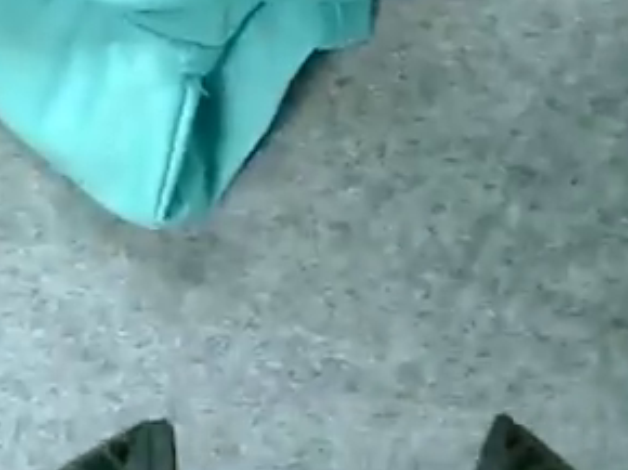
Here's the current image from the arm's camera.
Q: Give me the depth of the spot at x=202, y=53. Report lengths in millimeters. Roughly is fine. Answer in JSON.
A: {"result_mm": 226}
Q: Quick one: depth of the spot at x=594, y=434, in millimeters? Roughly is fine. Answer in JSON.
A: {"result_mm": 260}
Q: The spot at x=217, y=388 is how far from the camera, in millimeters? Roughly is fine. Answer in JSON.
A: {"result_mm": 258}
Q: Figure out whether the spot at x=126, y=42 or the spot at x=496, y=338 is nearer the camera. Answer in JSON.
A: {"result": "spot at x=126, y=42"}
